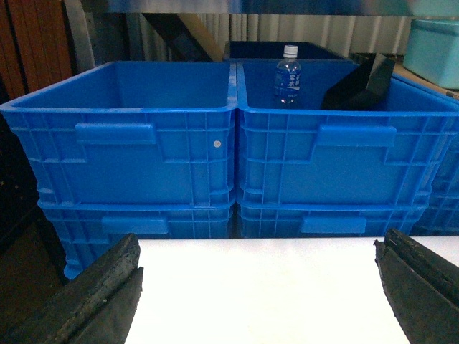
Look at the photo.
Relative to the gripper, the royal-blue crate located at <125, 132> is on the left.
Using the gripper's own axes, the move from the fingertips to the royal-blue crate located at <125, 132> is 14.8 cm left, 6.6 cm down and 27.3 cm forward.
